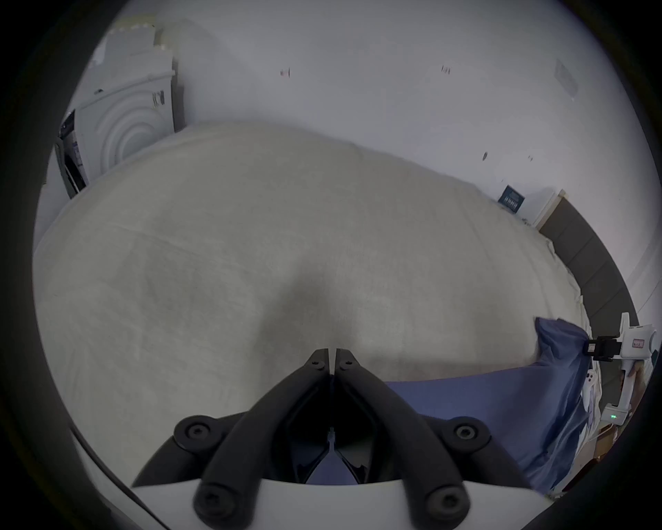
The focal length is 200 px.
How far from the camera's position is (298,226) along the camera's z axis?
282 millimetres

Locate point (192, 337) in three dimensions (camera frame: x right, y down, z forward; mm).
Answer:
(-140, 73, 156)

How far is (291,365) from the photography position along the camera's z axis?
6.54 inches

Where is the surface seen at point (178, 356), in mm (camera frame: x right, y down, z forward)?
(-152, 90, 140)

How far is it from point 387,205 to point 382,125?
577 mm

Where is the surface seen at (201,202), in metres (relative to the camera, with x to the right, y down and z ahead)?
(-0.222, -0.108, 0.276)

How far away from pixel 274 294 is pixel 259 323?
37mm

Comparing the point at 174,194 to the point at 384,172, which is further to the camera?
the point at 384,172

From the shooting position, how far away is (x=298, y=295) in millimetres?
212

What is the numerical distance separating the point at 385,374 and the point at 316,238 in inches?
7.65

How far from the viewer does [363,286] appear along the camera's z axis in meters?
0.238

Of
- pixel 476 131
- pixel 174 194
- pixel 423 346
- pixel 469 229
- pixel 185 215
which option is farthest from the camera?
pixel 476 131

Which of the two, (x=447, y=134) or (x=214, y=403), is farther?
(x=447, y=134)

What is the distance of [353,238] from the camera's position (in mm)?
289

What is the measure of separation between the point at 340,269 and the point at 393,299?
77 mm

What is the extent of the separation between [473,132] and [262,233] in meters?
0.974

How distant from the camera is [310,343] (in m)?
0.183

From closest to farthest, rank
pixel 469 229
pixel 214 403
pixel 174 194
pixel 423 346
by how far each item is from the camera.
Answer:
1. pixel 214 403
2. pixel 423 346
3. pixel 174 194
4. pixel 469 229

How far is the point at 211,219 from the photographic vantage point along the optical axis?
0.843ft

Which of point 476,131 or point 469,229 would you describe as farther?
point 476,131

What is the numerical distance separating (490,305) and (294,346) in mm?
328

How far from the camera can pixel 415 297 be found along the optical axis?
243mm

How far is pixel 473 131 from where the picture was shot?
58.4 centimetres
